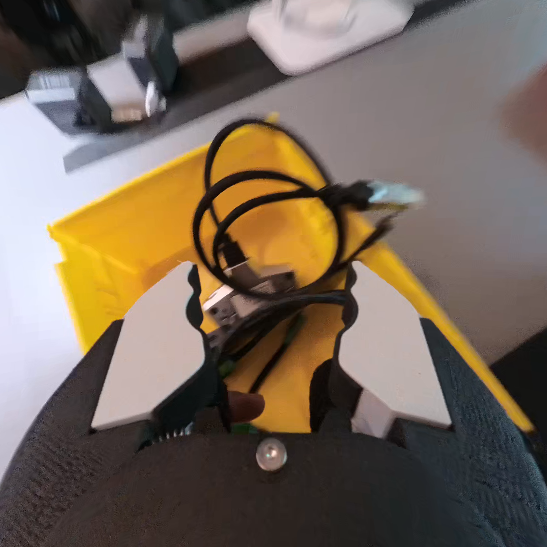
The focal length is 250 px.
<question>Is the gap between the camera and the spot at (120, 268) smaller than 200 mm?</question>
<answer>No</answer>
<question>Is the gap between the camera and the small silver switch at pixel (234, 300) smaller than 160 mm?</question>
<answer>No</answer>
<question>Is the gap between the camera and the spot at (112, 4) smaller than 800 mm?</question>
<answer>No</answer>
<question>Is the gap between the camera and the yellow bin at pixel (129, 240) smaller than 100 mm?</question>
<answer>No</answer>
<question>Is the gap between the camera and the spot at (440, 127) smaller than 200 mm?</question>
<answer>No</answer>
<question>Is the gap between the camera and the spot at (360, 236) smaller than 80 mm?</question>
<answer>No</answer>
